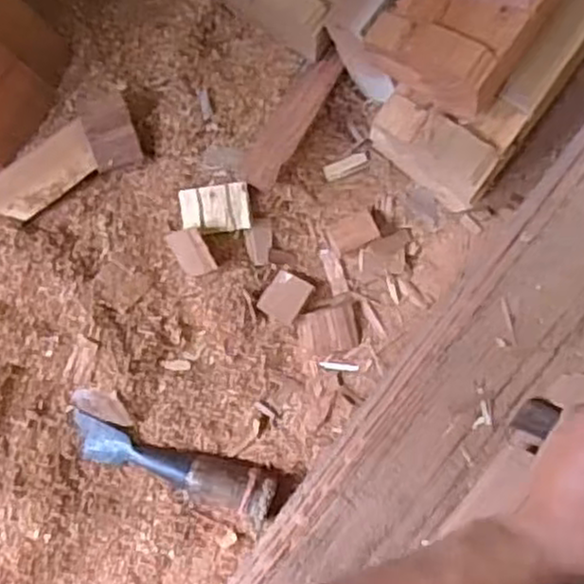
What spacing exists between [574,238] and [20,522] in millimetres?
550

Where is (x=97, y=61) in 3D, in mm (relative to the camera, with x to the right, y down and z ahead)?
(-173, -206, 669)

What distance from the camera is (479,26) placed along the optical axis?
588 millimetres

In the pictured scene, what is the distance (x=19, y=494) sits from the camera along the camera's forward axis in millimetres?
680

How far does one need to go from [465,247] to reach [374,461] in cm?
23.8

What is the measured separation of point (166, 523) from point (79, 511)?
8.1 centimetres

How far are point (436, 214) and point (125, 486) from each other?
0.399 meters

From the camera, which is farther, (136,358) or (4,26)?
(136,358)

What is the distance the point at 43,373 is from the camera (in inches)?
27.50

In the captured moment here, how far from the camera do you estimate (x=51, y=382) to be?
0.701 meters

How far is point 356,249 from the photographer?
0.711 metres

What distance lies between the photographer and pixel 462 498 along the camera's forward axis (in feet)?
2.060

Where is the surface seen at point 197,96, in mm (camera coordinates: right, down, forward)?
(-86, -177, 678)

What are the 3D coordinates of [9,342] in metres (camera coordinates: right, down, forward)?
(-0.262, 0.047, 0.695)

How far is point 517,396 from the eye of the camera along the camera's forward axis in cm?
62.8

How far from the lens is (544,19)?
0.607 meters

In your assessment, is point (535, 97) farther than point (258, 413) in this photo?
No

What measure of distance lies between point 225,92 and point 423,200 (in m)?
0.214

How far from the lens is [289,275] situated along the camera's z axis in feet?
2.340

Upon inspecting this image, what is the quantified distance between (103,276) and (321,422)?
0.814 feet
